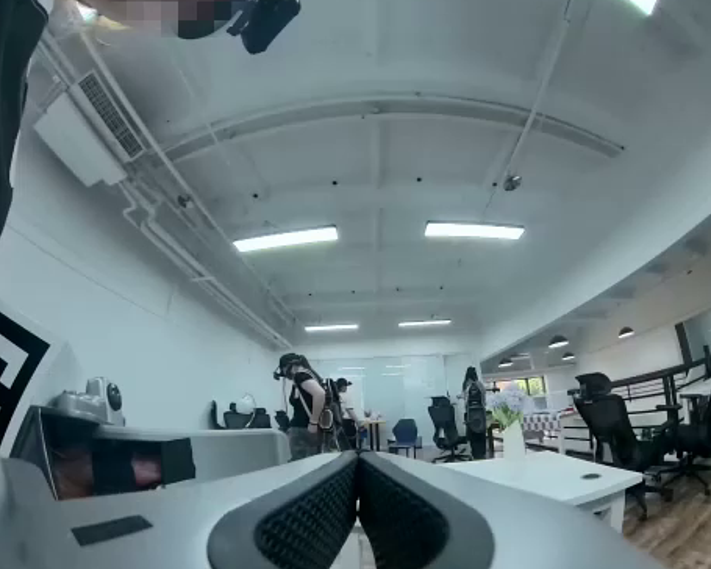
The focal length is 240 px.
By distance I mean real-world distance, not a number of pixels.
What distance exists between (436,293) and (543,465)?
5.25 m

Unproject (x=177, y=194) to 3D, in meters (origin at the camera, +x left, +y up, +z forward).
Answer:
(2.242, 1.233, 2.613)

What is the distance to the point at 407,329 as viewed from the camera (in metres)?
6.14

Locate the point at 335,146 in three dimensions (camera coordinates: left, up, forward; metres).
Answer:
(0.229, 1.572, 2.573)

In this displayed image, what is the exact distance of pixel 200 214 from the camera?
9.846 ft

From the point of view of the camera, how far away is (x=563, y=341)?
15.162ft

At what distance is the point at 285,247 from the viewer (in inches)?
162.48

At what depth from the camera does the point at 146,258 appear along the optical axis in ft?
8.53

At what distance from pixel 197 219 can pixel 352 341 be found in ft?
14.72

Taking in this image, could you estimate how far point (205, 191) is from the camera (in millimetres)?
2926

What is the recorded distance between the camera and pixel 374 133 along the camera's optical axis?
239.5cm

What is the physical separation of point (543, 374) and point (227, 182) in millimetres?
8309

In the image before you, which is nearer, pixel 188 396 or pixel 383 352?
pixel 188 396

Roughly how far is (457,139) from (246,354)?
5228mm

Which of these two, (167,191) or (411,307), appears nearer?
(167,191)

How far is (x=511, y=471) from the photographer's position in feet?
1.71

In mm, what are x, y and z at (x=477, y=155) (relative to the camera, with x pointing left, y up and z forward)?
(-1432, 1603, 2580)

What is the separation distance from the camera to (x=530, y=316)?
3.93 meters

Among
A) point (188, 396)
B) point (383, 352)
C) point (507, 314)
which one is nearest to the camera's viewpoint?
point (188, 396)

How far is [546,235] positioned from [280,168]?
4.31 metres

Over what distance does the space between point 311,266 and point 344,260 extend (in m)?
0.68

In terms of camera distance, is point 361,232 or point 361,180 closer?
point 361,180

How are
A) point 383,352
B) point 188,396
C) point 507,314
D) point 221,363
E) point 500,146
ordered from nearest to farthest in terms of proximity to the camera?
1. point 500,146
2. point 188,396
3. point 221,363
4. point 507,314
5. point 383,352
